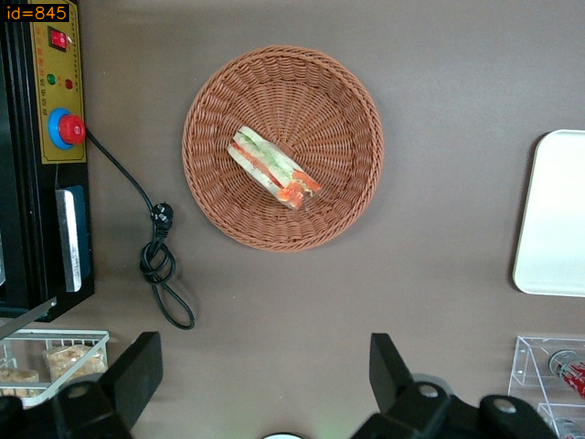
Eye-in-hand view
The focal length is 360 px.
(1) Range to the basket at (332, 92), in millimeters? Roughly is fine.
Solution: 521 mm
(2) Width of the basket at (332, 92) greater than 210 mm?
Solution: yes
